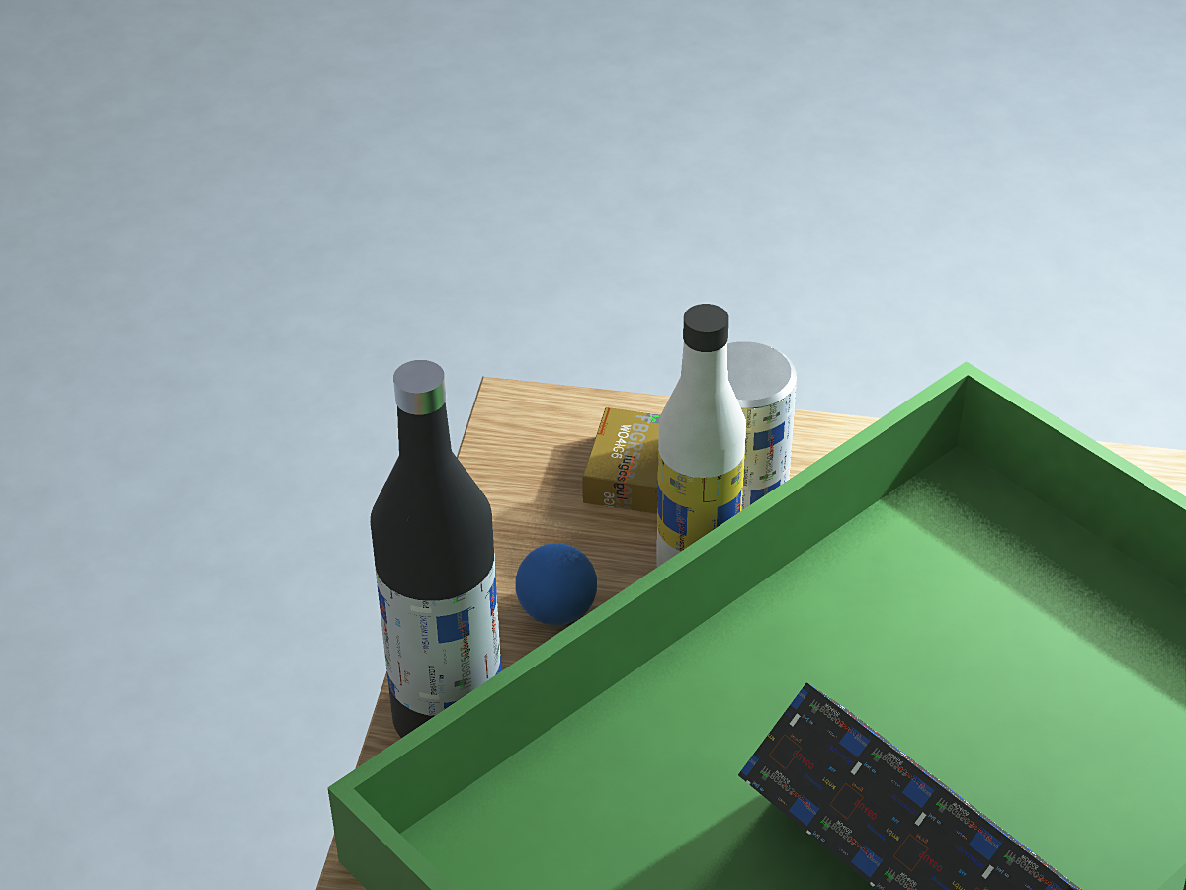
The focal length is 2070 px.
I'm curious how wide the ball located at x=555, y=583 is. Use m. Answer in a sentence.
I'd estimate 0.06 meters.
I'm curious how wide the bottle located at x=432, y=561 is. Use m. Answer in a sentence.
I'd estimate 0.07 meters.
